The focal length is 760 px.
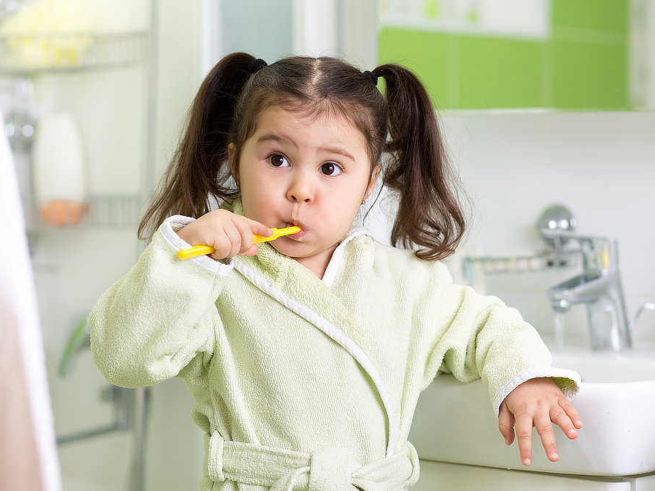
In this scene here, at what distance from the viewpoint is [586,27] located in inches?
45.6

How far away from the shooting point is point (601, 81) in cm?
114

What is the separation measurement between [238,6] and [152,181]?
14.7 inches

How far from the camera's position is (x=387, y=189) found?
101 cm

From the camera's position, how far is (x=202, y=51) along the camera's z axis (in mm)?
1417

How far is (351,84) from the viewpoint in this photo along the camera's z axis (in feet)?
2.67

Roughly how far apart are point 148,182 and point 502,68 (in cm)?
70

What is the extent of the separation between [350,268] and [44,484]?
0.42 metres

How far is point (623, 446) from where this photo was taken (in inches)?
29.3

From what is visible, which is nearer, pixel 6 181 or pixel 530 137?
pixel 6 181

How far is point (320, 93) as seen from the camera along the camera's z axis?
782 millimetres

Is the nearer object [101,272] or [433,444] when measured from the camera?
[433,444]

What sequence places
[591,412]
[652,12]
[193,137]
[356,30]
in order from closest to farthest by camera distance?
[591,412]
[193,137]
[652,12]
[356,30]

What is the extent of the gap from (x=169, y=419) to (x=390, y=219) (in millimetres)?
703

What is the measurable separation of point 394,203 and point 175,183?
300mm

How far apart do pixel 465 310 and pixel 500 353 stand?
0.25ft

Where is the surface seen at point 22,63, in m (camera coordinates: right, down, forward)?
(-0.65, -0.39, 1.62)

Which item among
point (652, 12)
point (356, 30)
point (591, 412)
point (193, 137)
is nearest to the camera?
point (591, 412)

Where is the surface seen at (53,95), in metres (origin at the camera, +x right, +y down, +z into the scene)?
(-0.59, -0.32, 1.62)

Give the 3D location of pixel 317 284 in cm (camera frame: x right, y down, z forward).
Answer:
(-1, 4, 79)

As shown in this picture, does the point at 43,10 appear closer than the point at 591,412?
No

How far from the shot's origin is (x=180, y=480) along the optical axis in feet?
4.87

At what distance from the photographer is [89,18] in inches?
63.0
